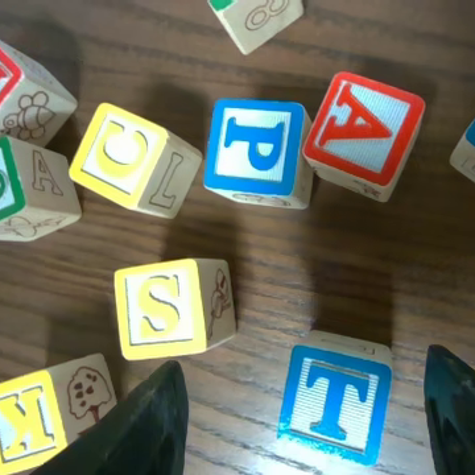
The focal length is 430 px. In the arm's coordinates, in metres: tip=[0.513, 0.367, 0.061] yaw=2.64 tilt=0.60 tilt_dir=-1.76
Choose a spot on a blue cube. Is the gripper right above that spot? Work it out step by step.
Blue cube: at (260, 173)
Going straight down, the gripper lands at: (315, 368)
Offset right in the picture ≈ -0.017 m
Offset up in the picture ≈ 0.059 m
Picture right, in the arm's axes = (cos(yaw), sin(yaw)) = (cos(2.64), sin(2.64)) = (-0.877, 0.481)
Picture up, in the arm's axes = (-sin(yaw), cos(yaw)) = (-0.481, -0.877)
Move = offset right × picture right + offset up × picture up = -0.017 × (-0.877, 0.481) + 0.059 × (-0.481, -0.877) = (-0.013, -0.060) m
Goal = tip + move = (0.513, 0.367) + (-0.013, -0.060) = (0.500, 0.307) m
Distance to move = √((-0.013)² + (-0.060)²) = 0.061 m
Lined up (within 0.02 m)? 0.061 ≥ 0.02, so no
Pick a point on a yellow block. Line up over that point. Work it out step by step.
Yellow block: at (23, 417)
Going straight down, the gripper lands at: (315, 368)
Offset right in the picture ≈ -0.100 m
Offset up in the picture ≈ -0.021 m
Picture right, in the arm's axes = (cos(yaw), sin(yaw)) = (cos(2.64), sin(2.64)) = (-0.877, 0.481)
Picture up, in the arm's axes = (-sin(yaw), cos(yaw)) = (-0.481, -0.877)
Move = offset right × picture right + offset up × picture up = -0.100 × (-0.877, 0.481) + (-0.021) × (-0.481, -0.877) = (0.098, -0.030) m
Goal = tip + move = (0.513, 0.367) + (0.098, -0.030) = (0.611, 0.337) m
Distance to move = √(0.098² + (-0.030)²) = 0.102 m
Lined up already (within 0.02 m)? 0.102 ≥ 0.02, so no
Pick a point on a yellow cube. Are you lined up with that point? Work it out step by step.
Yellow cube: at (174, 305)
Going straight down, the gripper lands at: (315, 368)
Offset right in the picture ≈ -0.045 m
Offset up in the picture ≈ 0.018 m
Picture right, in the arm's axes = (cos(yaw), sin(yaw)) = (cos(2.64), sin(2.64)) = (-0.877, 0.481)
Picture up, in the arm's axes = (-sin(yaw), cos(yaw)) = (-0.481, -0.877)
Move = offset right × picture right + offset up × picture up = -0.045 × (-0.877, 0.481) + 0.018 × (-0.481, -0.877) = (0.031, -0.037) m
Goal = tip + move = (0.513, 0.367) + (0.031, -0.037) = (0.544, 0.330) m
Distance to move = √(0.031² + (-0.037)²) = 0.048 m
Lined up (within 0.02 m)? 0.048 ≥ 0.02, so no
